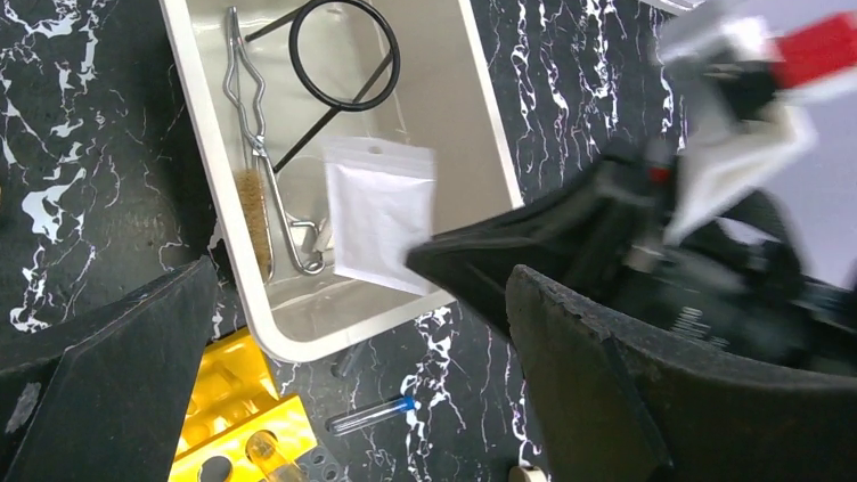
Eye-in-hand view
Prompt: Along the line the hand is pointing, how far ahead of the fingertips does the blue-tipped tube near 361,418 lie (cm)? Use a full sentence.
Response: In the pointing direction, the distance still to close between the jaws and the blue-tipped tube near 361,418 is 6.1 cm.

